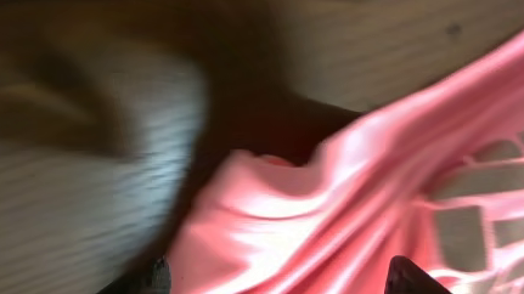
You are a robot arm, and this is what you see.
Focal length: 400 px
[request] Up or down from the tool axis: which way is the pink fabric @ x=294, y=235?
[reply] down
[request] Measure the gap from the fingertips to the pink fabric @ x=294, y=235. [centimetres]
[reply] 4.7 cm
